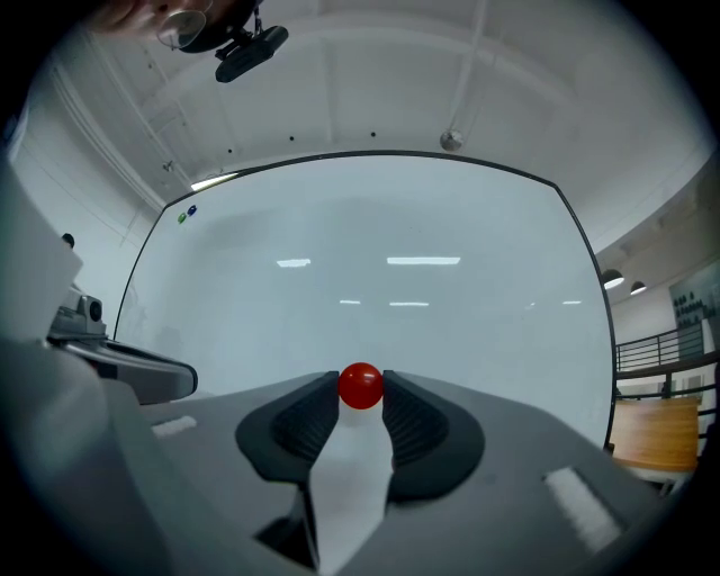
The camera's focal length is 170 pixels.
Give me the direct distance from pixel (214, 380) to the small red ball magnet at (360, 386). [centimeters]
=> 19.9 cm
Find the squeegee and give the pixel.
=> no squeegee visible
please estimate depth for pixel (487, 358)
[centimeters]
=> 14.5 cm
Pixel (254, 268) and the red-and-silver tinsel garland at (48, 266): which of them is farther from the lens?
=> red-and-silver tinsel garland not found
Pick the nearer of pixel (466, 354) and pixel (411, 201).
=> pixel (466, 354)
